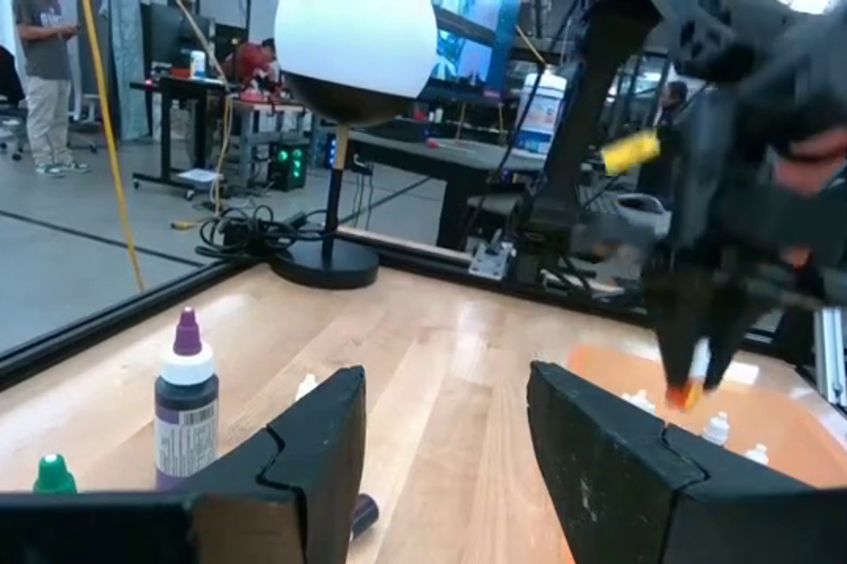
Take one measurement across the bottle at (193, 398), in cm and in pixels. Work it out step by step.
True size ≈ 3.2 cm
Opposite edges: (156, 398), (217, 398)
Size in the image = 217 - 156 = 61 px
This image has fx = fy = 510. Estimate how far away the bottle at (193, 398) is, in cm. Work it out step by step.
Distance from the camera = focal length * true size / size in the image = 510 * 3.2 / 61 = 26.8 cm
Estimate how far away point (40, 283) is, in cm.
251.2
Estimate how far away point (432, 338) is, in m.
0.574
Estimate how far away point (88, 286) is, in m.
2.582
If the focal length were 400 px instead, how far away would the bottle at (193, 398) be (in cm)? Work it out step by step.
Distance from the camera = focal length * true size / size in the image = 400 * 3.2 / 61 = 21.0 cm
